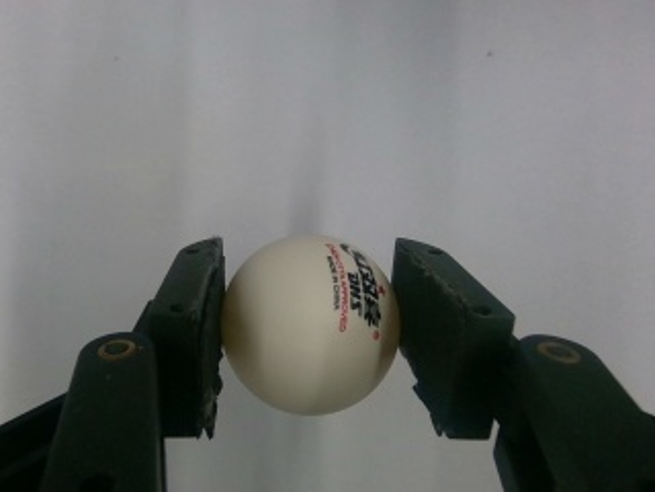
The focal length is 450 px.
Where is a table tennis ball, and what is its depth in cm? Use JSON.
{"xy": [310, 326], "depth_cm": 7.3}
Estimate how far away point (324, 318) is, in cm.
7.3
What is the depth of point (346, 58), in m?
0.164
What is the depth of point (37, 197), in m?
0.169
